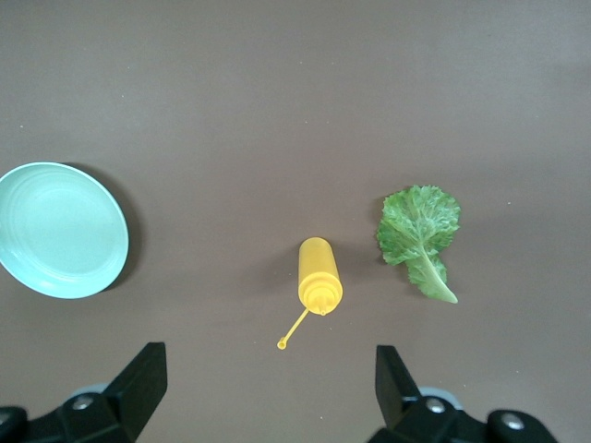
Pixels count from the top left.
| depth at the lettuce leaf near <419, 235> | 489 millimeters. |
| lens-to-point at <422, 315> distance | 546 millimeters. |
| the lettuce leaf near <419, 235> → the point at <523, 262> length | 172 millimeters. |
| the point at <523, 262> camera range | 520 millimeters. |
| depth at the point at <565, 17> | 434 millimeters. |
